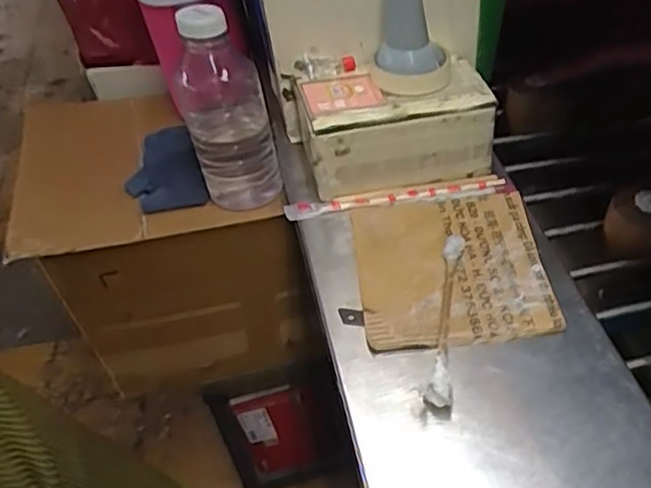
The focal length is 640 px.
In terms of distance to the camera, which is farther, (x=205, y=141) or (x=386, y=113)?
(x=205, y=141)

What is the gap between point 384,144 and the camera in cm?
67.3

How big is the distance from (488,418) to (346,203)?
0.977 ft

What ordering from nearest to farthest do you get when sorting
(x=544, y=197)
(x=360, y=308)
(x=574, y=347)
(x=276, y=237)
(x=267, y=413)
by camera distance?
(x=574, y=347) → (x=360, y=308) → (x=544, y=197) → (x=276, y=237) → (x=267, y=413)

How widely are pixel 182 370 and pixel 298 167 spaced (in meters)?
0.375

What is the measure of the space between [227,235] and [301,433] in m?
0.542

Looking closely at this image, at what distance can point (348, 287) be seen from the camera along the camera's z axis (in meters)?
0.600

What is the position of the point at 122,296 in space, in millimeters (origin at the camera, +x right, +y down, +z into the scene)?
(-252, 72, 874)

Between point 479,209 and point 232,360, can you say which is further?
point 232,360

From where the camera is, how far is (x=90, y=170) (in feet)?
3.873

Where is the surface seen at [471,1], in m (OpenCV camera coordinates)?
(0.167, -0.268, 0.732)

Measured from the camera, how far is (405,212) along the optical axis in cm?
66.8

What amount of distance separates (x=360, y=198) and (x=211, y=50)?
0.219m

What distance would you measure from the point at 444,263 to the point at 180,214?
378 millimetres

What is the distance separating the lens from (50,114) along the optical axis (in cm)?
114.7

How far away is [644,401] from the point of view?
1.549 ft

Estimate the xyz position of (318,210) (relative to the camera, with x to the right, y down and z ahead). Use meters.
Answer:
(-0.004, -0.032, 0.688)

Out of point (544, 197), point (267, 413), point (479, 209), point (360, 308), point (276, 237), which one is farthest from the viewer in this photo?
point (267, 413)

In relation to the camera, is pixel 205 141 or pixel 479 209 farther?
pixel 205 141

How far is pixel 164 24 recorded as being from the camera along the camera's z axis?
2.956 feet

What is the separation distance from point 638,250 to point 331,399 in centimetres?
70.3

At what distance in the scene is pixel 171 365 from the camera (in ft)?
3.231

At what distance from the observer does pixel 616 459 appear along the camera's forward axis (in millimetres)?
432
